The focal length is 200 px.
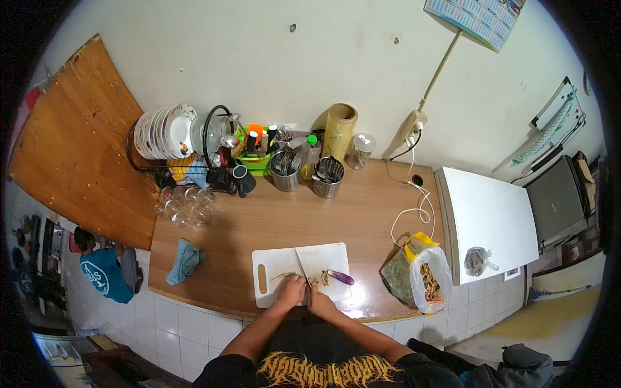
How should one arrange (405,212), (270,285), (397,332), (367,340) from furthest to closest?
1. (397,332)
2. (405,212)
3. (270,285)
4. (367,340)

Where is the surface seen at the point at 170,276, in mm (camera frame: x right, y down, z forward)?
(-569, 300, 632)

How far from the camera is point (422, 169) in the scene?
901 millimetres

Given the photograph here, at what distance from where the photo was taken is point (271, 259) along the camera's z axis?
73.6cm

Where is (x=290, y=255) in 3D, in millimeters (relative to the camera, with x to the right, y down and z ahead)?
(-68, 198, 743)

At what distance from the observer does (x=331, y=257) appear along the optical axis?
74.4 cm

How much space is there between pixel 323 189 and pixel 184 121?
59.7 centimetres

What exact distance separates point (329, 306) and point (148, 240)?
2.869ft

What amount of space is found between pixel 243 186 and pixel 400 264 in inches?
26.95

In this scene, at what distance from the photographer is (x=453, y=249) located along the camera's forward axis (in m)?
0.700

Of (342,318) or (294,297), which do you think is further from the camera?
(294,297)

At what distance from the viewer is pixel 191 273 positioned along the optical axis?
69.7cm

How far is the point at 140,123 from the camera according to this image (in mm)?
463

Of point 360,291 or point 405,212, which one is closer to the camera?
point 360,291

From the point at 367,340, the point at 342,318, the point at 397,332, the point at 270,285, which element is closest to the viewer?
the point at 367,340

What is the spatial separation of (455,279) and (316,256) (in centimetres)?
63.5

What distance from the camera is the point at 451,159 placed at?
2.488 ft

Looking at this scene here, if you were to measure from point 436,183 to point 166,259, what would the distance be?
1.348 metres

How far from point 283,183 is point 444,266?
2.280 feet

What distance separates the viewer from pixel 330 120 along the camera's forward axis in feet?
2.015

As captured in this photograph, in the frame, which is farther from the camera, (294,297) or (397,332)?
(397,332)

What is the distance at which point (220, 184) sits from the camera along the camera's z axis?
0.763 meters

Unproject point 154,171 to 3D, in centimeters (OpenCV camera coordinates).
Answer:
(-72.7, -15.1, 72.3)
